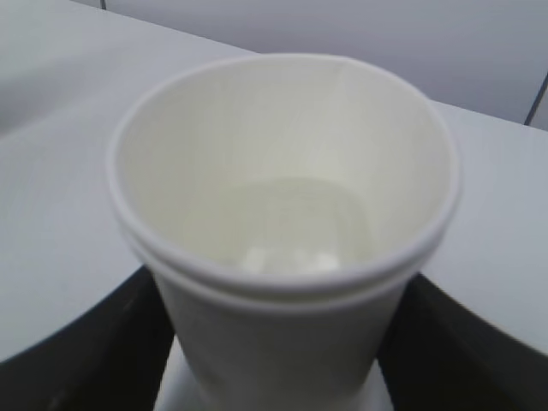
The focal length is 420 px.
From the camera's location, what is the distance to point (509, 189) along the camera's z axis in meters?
0.22

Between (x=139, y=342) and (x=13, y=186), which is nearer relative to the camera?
(x=139, y=342)

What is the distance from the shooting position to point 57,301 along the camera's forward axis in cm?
15.3

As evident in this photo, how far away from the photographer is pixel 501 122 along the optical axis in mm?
274

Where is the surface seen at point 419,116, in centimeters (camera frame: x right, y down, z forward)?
(3.2, -1.6, 9.3)

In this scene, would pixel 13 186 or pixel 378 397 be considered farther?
pixel 13 186

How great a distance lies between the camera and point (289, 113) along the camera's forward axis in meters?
0.11

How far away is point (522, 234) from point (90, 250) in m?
0.19

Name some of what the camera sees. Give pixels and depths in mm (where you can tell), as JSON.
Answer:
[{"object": "little water", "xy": [282, 232]}, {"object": "cup", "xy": [274, 343], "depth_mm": 75}]

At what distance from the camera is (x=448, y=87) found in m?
0.32

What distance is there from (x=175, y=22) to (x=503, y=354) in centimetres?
41.4

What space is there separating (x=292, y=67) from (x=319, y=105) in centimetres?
1.3

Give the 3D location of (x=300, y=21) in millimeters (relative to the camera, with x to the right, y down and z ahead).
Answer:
(21, -139, 348)

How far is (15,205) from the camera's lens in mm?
192

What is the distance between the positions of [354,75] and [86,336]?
0.263 feet

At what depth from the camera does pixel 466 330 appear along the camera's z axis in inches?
3.08

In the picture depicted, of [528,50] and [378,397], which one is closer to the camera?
[378,397]

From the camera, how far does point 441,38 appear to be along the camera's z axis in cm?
30.4
